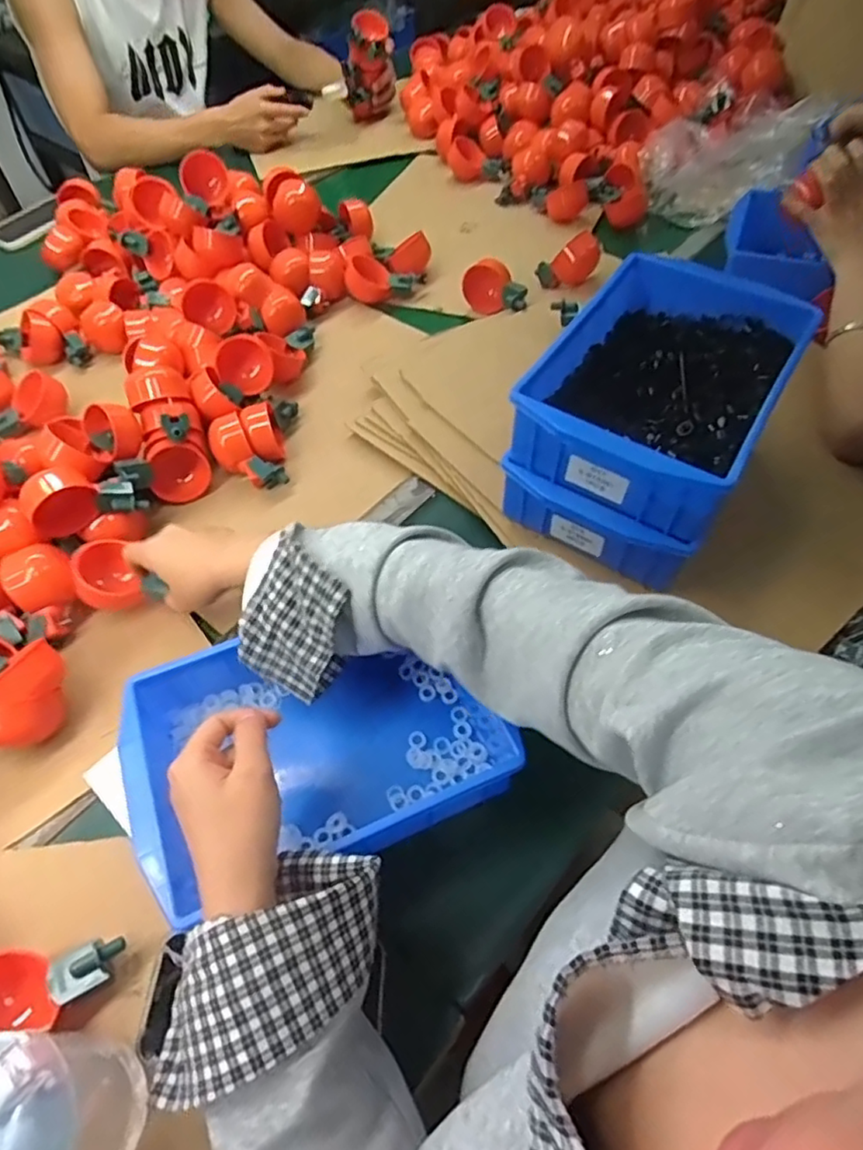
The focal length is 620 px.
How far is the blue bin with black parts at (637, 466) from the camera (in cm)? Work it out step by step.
Edge pixels: (713, 269), (593, 499)
True size ≈ 22.4 cm
Apparent size = √((713 - 593)² + (499 - 269)²) = 259 px
Distance = focal length · true size / apparent size = 620 · 22.4 / 259 = 53.6 cm
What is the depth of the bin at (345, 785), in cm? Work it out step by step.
Edge pixels: (146, 881), (519, 732)
True size ≈ 30.1 cm
Apparent size = √((519 - 146)² + (881 - 732)²) = 402 px
Distance = focal length · true size / apparent size = 620 · 30.1 / 402 = 46.4 cm
